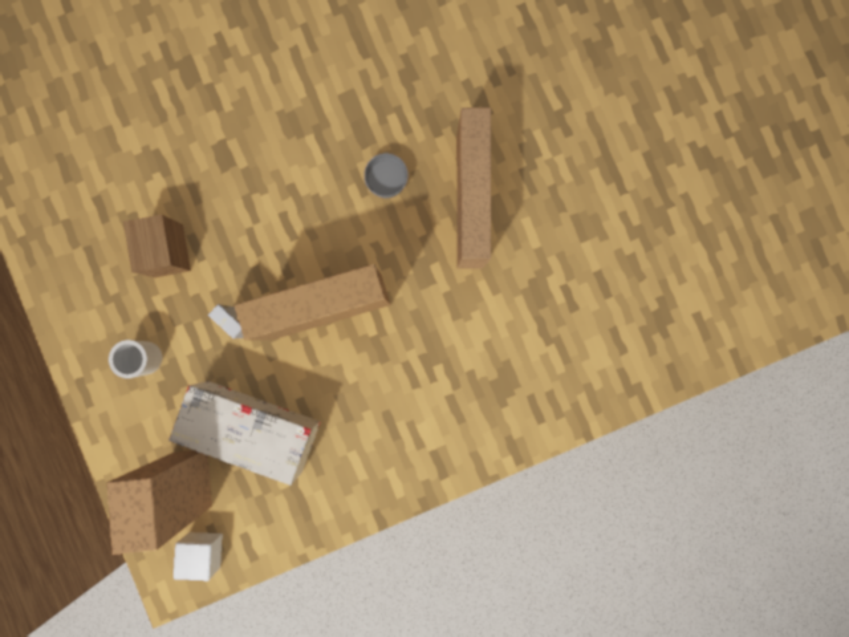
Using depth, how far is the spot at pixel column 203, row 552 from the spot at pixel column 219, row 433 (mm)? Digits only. 113
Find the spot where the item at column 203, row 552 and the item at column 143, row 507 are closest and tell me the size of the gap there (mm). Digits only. 22
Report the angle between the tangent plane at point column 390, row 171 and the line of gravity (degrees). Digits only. 90
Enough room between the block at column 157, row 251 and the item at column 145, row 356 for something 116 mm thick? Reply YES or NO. NO
